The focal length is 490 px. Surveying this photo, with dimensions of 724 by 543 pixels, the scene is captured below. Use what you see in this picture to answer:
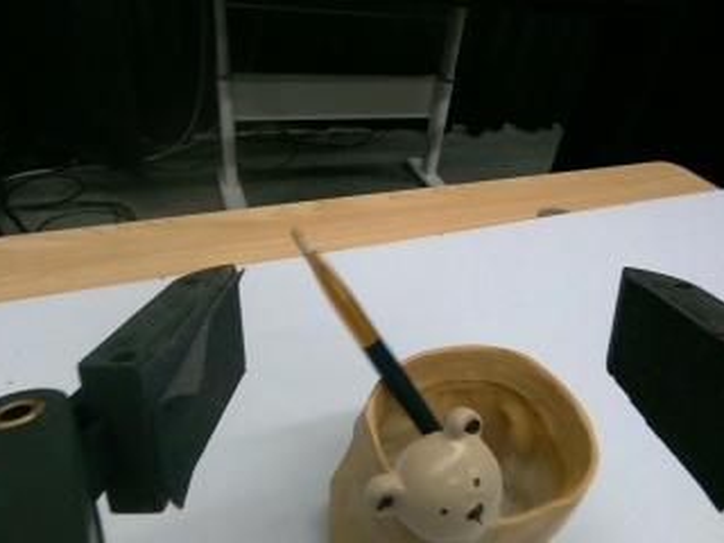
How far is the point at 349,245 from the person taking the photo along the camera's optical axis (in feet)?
1.251

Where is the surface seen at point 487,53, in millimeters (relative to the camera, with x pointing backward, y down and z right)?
(-2023, -910, 525)

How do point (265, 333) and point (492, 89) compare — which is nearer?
point (265, 333)

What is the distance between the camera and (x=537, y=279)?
0.344m

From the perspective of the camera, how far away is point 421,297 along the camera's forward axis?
12.53 inches

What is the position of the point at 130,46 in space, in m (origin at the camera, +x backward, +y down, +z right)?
(-1.433, -0.648, -0.665)

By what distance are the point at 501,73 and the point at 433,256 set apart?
202.5 centimetres

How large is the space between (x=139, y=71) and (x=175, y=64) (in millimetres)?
105

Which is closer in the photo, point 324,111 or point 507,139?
point 324,111

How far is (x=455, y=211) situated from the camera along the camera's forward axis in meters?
0.440

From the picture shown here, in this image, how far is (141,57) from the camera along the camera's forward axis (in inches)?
57.23

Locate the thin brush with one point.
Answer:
[363,329]

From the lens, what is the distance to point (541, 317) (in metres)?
0.313

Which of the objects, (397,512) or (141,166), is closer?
(397,512)

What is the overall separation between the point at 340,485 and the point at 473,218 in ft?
0.985

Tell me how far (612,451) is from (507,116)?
7.448ft

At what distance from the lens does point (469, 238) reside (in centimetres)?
37.7

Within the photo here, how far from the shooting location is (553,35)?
2.023m
